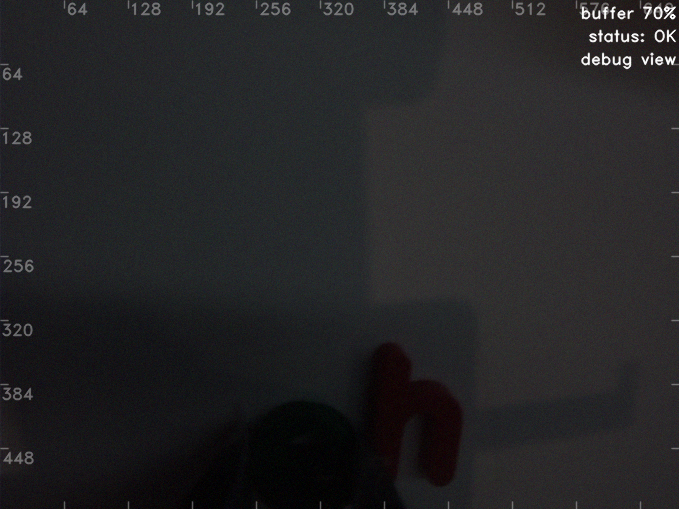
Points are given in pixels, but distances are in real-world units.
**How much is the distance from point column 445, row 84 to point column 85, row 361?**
88 millimeters

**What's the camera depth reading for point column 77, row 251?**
88 millimeters

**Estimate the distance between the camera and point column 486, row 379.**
111 millimeters

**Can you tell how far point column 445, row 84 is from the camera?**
95 millimeters

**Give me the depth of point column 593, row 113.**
102 millimeters

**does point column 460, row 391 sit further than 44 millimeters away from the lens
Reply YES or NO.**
YES

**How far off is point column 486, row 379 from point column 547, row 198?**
43 millimeters

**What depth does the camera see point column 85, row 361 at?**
93 millimeters

